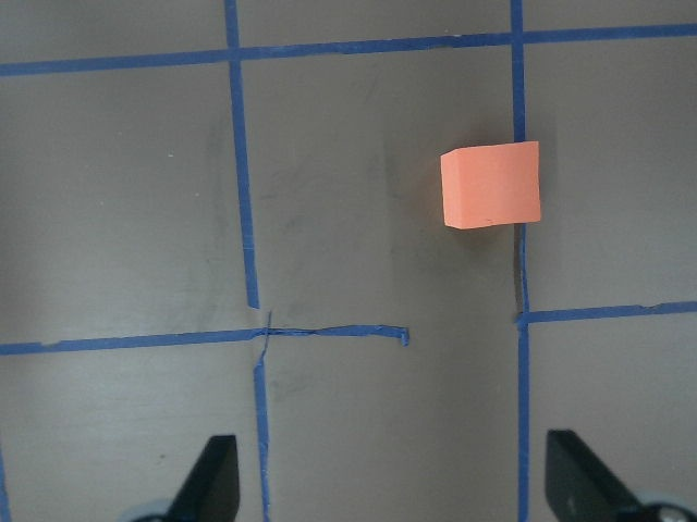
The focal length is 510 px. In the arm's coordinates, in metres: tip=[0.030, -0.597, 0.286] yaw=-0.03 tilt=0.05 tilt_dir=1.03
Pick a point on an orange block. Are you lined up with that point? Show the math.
Orange block: pixel (492, 179)
Going straight down, the gripper lands at: (359, 308)
Offset right in the image ≈ 0.098 m
Offset up in the image ≈ 0.104 m
Image right, in the arm's axes = (cos(yaw), sin(yaw)) = (cos(-0.03), sin(-0.03)) = (1.000, -0.030)
Image up, in the arm's axes = (-sin(yaw), cos(yaw)) = (0.030, 1.000)
Move = offset right × image right + offset up × image up = 0.098 × (1.000, -0.030) + 0.104 × (0.030, 1.000) = (0.101, 0.101) m
Goal = tip + move = (0.030, -0.597) + (0.101, 0.101) = (0.131, -0.496) m
Distance to move = √(0.101² + 0.101²) = 0.143 m
Lined up (within 0.02 m)? 0.143 ≥ 0.02, so no
